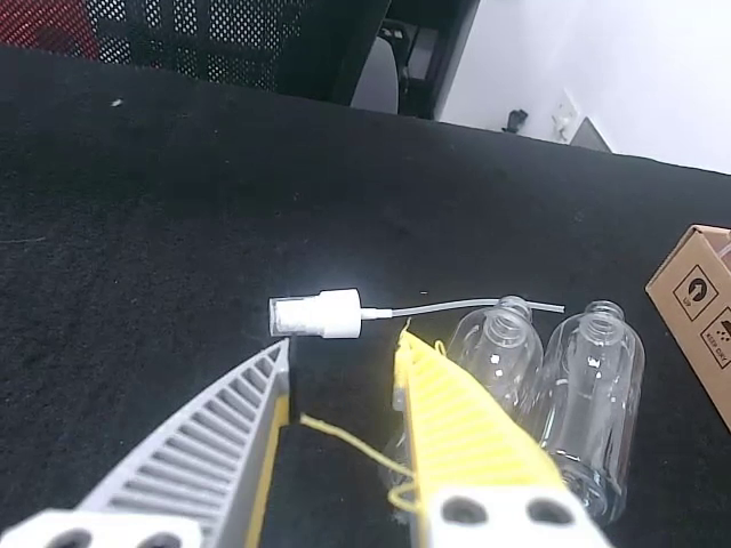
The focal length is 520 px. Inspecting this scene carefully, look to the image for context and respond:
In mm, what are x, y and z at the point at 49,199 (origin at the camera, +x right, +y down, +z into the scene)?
(-165, -37, 284)

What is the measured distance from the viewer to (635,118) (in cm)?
140.8

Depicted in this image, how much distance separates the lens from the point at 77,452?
0.19 m

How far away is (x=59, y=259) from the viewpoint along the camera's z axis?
25.6 centimetres

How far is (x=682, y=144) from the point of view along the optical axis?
120.7cm

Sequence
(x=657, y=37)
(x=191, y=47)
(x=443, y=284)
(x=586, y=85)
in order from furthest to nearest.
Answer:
(x=586, y=85) → (x=657, y=37) → (x=191, y=47) → (x=443, y=284)

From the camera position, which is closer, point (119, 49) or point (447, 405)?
point (447, 405)

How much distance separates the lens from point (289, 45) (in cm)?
48.9

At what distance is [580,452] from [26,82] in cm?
40.2

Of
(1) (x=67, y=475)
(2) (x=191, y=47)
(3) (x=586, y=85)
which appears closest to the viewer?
(1) (x=67, y=475)

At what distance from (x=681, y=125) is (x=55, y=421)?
1409 millimetres

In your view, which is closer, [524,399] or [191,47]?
[524,399]

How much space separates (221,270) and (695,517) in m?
0.25

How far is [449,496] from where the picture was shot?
0.08m

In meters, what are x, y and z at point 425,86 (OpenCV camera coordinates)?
(0.302, -0.759, 2.186)

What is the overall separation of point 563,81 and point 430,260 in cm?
183.3

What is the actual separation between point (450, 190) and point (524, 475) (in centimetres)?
30.2

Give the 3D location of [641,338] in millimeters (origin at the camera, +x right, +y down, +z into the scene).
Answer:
(168, 42, 304)

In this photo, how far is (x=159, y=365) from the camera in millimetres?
225

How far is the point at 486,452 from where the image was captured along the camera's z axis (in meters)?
0.10

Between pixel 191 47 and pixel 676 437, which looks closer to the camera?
pixel 676 437

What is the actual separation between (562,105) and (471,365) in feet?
6.17

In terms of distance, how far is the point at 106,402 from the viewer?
209 mm
